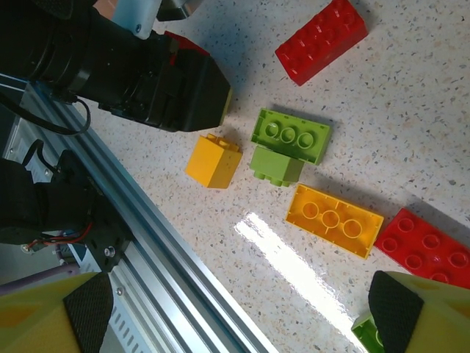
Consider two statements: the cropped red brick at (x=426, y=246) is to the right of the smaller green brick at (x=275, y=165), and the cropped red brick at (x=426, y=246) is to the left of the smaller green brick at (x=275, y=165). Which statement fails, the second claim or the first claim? the second claim
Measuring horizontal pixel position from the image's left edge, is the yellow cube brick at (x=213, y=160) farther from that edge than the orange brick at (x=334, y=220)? no
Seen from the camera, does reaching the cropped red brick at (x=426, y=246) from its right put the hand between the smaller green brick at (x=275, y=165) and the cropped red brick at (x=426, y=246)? no
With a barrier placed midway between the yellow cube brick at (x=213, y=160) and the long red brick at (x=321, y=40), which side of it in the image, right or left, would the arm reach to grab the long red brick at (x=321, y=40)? right
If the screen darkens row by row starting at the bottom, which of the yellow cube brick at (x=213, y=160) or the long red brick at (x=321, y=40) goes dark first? the yellow cube brick
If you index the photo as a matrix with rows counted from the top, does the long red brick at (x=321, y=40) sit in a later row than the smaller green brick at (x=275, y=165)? no
